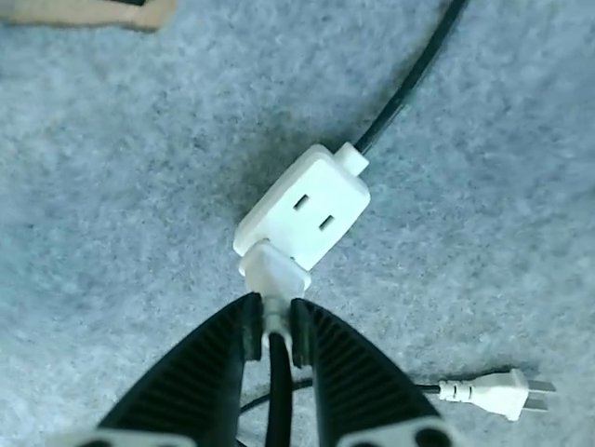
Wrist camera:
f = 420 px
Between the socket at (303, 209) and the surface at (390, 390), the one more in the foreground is the surface at (390, 390).
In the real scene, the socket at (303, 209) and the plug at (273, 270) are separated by 2.3 centimetres, point to point.
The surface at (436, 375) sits 20.6 centimetres from the camera.
